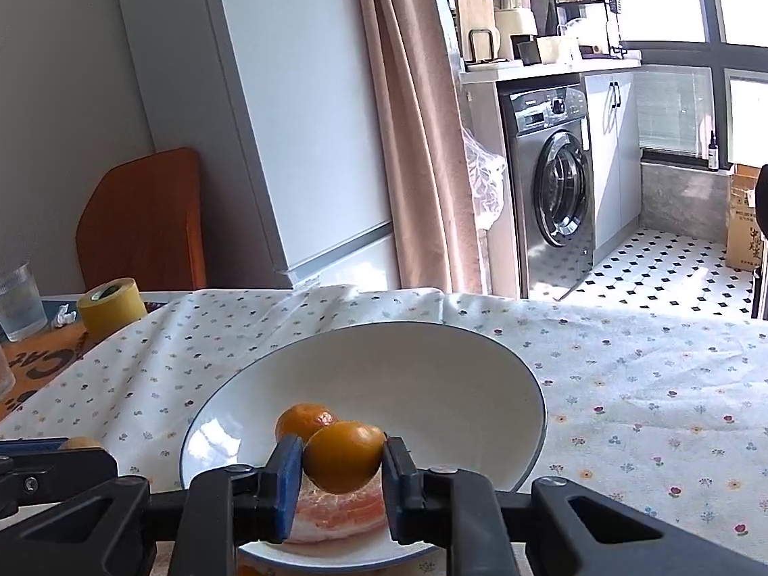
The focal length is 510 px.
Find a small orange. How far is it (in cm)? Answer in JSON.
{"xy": [343, 453], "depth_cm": 12.6}
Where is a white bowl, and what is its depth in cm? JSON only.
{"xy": [464, 402], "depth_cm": 30.6}
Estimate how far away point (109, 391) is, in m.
0.431
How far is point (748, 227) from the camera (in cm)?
165.7
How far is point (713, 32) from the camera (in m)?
1.619
